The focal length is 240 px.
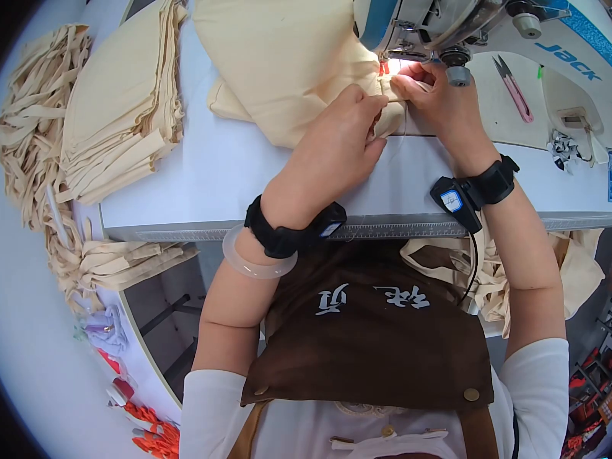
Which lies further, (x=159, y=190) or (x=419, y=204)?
(x=159, y=190)

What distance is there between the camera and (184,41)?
25.0 cm

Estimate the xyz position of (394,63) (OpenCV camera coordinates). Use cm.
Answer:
(9.7, -19.2, 20.8)

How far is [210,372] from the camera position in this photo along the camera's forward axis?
19.9 cm

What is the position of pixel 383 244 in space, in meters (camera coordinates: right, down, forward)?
(0.154, 0.030, 0.452)

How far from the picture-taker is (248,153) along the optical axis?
0.916ft

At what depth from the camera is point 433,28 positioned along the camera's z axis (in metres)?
0.09

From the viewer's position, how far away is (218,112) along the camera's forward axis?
247mm

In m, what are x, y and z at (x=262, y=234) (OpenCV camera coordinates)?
(-0.037, 0.004, 0.199)

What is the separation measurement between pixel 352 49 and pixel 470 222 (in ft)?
0.76

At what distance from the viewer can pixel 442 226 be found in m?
0.26

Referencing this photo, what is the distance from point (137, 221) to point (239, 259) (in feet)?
0.83

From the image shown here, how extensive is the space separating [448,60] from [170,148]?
347 mm

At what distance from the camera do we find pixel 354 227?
0.915 ft

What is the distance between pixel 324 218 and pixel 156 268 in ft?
1.62

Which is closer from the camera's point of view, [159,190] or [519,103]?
[519,103]

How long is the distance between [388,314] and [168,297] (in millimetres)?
1497

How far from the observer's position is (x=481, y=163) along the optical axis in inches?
6.64

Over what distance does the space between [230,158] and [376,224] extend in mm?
201

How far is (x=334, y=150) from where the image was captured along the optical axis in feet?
0.57
